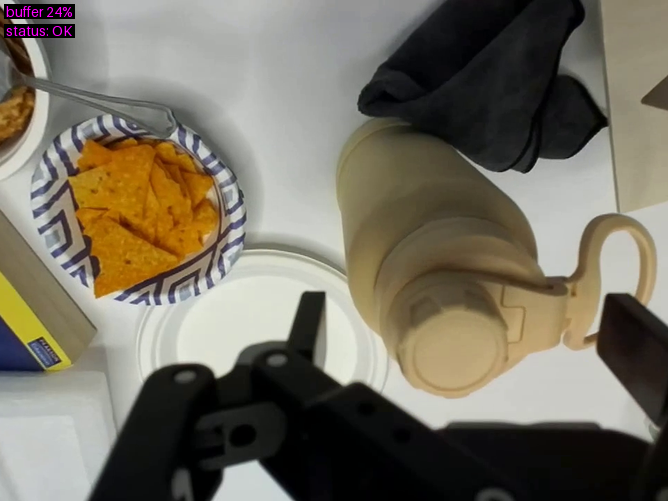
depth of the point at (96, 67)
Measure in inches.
15.0
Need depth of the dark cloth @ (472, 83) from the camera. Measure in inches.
12.3
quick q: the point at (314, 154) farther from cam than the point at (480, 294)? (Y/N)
Y
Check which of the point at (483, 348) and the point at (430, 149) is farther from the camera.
point at (430, 149)
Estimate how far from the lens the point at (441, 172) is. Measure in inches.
9.4
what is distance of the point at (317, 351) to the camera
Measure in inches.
5.3
